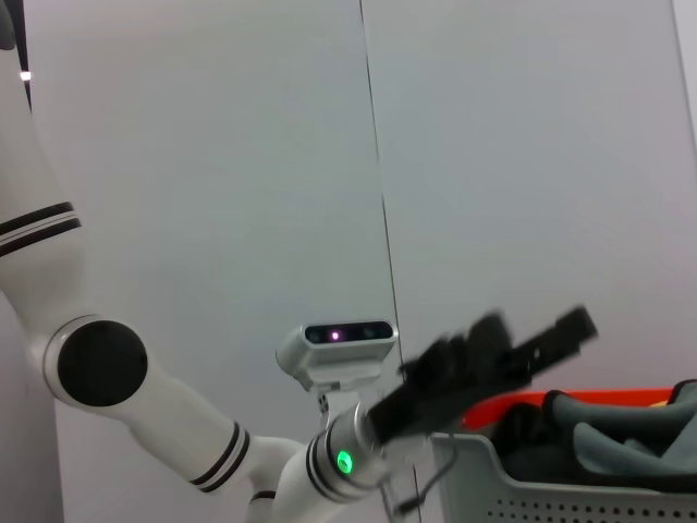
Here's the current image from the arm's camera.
nearer item, the storage box at column 523, row 486 vs the folded grey-green towel at column 627, row 435: The storage box.
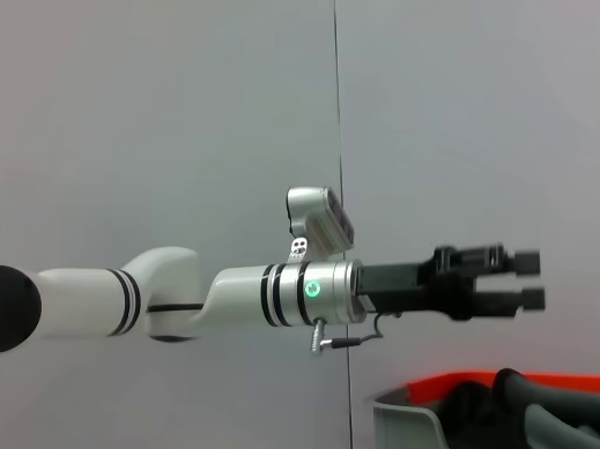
nearer item, the point at column 173, row 85 vs the towel at column 577, row 408: The towel at column 577, row 408.
